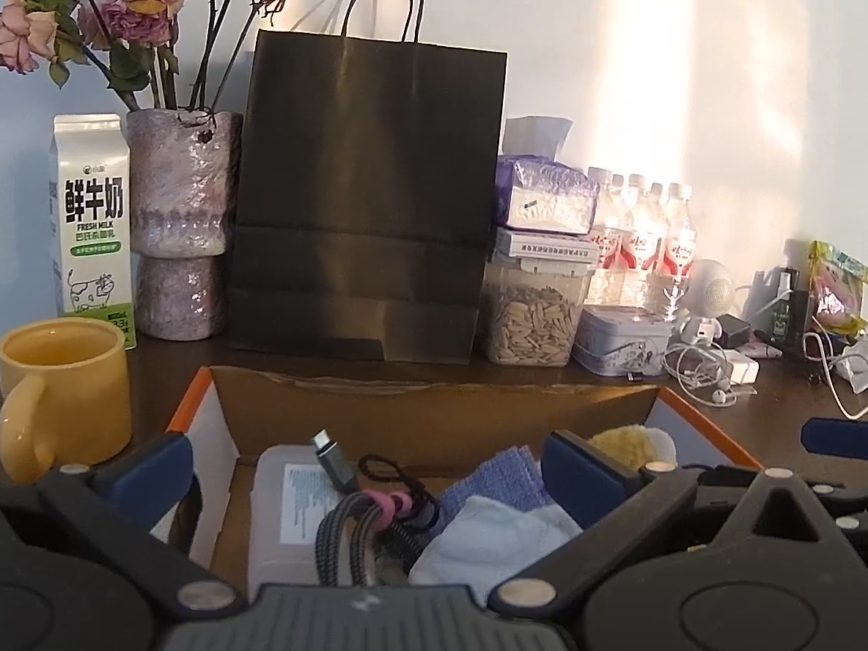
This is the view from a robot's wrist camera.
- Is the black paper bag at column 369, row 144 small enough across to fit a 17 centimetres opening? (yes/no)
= no
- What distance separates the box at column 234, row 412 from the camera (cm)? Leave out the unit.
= 34.8
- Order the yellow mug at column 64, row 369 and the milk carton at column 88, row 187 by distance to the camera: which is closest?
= yellow mug
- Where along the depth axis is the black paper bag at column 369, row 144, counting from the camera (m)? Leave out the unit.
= 0.530
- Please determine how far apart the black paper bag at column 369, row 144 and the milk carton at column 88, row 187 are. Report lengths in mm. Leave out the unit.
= 277
